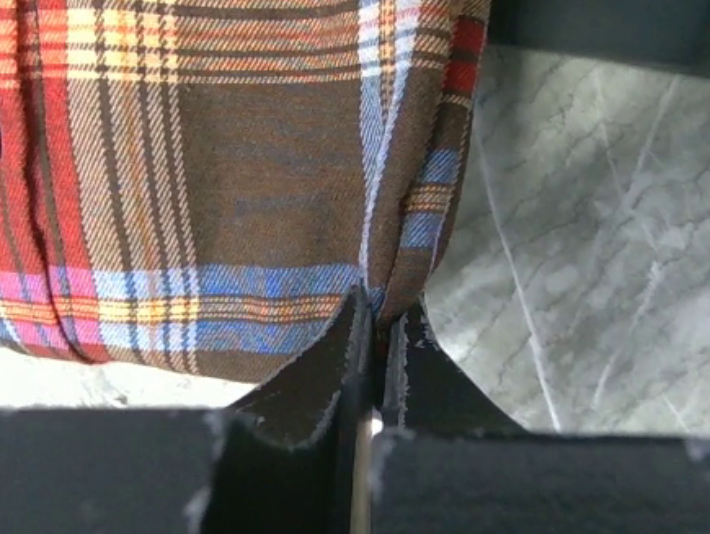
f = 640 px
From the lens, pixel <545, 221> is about 17.6 centimeters away.
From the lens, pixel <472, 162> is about 17.7 centimeters away.
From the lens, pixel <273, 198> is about 14.2 centimeters away.
